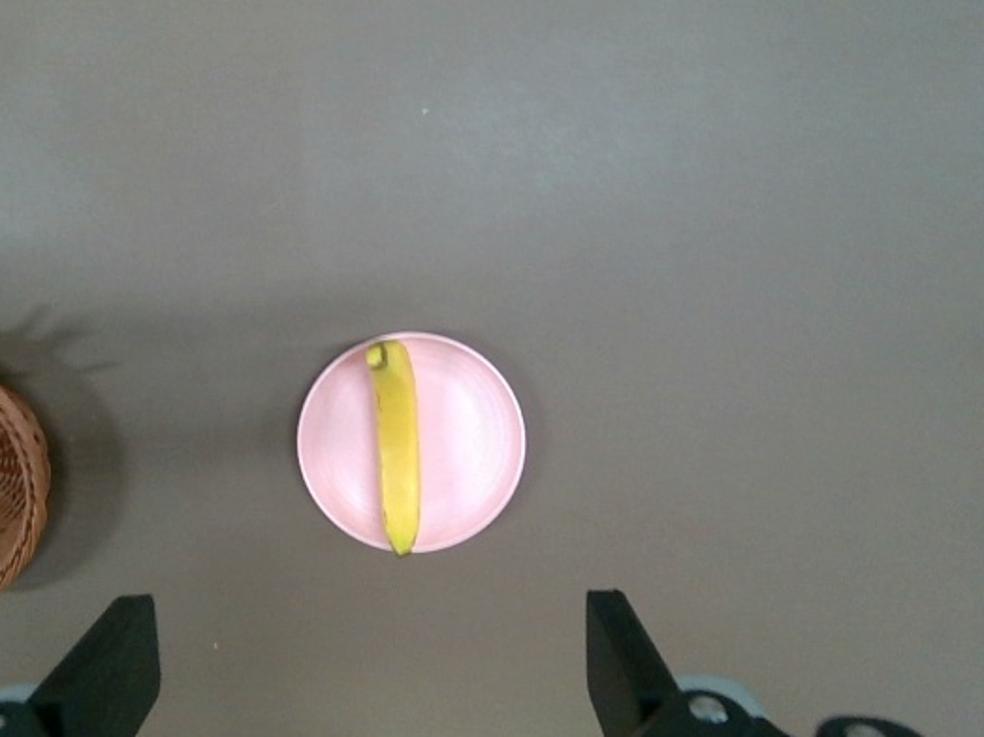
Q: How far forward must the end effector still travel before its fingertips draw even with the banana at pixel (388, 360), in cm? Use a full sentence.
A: Along the gripper's pointing direction, the banana at pixel (388, 360) lies ahead of the fingertips by 40.9 cm.
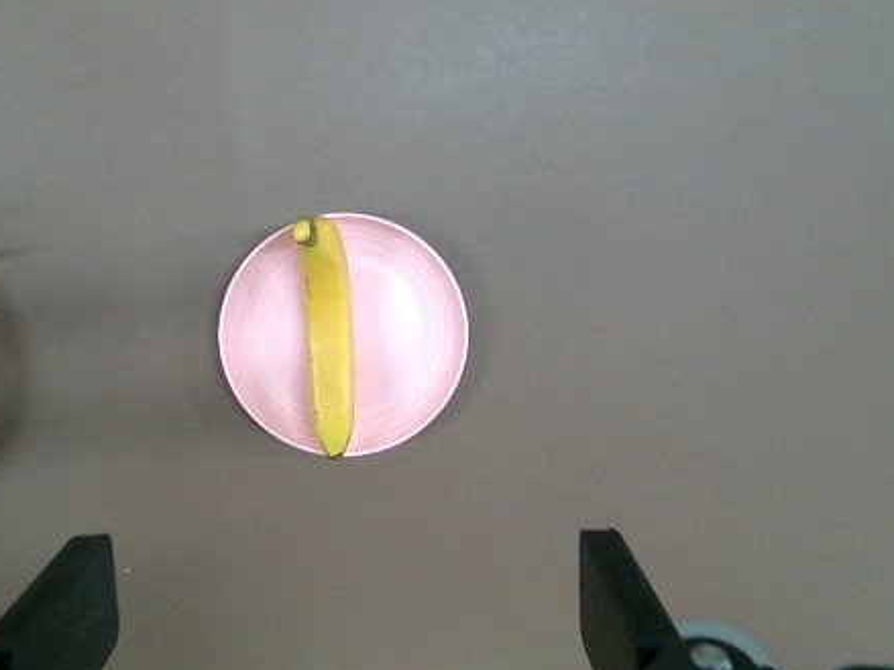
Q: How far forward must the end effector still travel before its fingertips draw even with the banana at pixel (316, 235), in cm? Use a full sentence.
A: Along the gripper's pointing direction, the banana at pixel (316, 235) lies ahead of the fingertips by 40.7 cm.
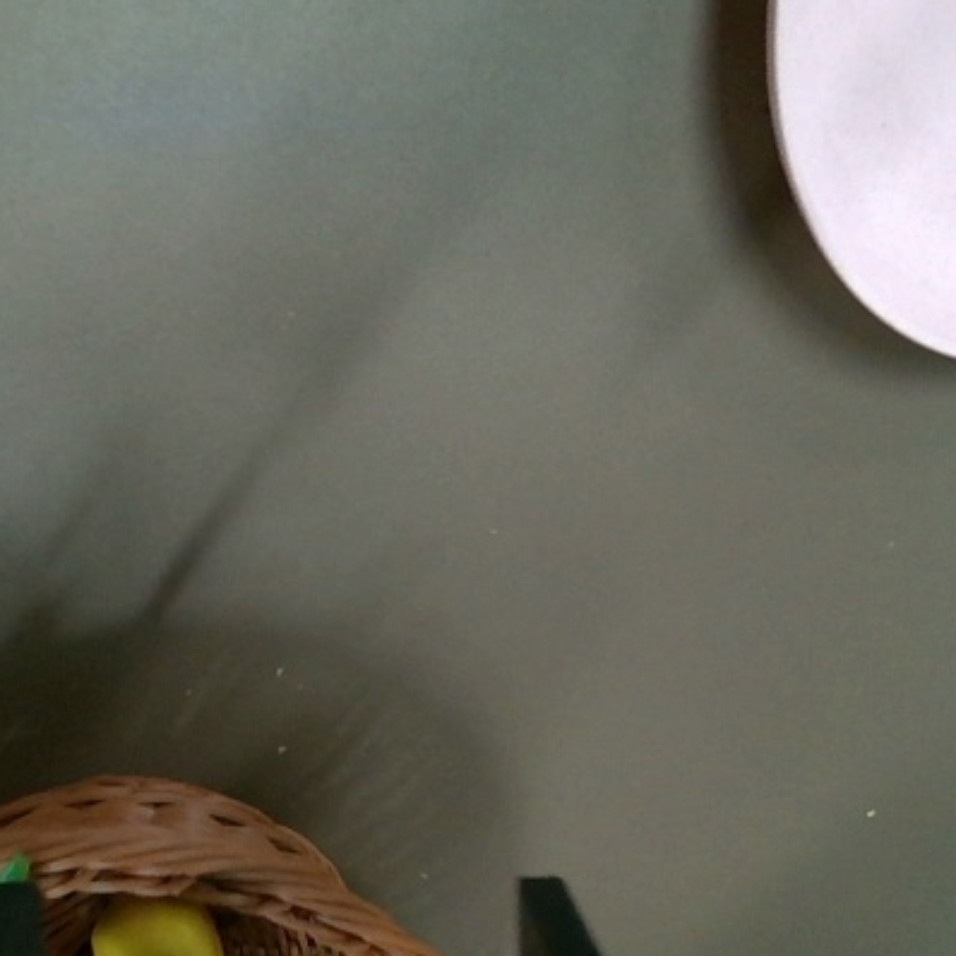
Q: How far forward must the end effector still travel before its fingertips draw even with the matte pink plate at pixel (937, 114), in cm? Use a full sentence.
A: Along the gripper's pointing direction, the matte pink plate at pixel (937, 114) lies ahead of the fingertips by 9.7 cm.
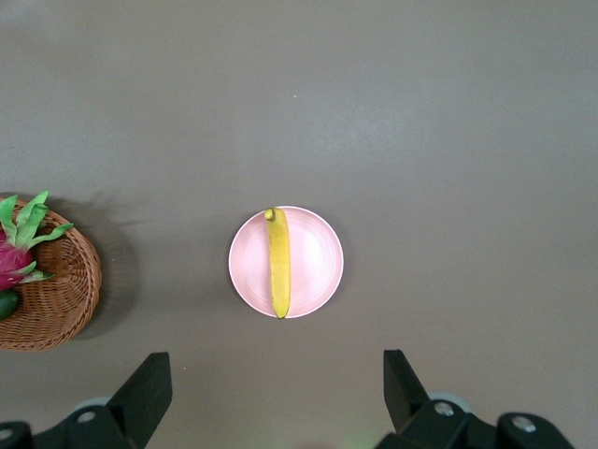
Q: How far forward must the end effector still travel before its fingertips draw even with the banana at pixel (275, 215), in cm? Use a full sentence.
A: Along the gripper's pointing direction, the banana at pixel (275, 215) lies ahead of the fingertips by 40.7 cm.
